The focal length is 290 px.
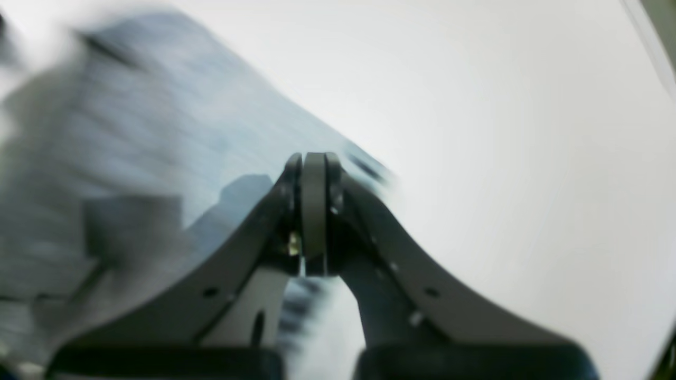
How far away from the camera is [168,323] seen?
0.161ft

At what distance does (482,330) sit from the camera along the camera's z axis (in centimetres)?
5.0
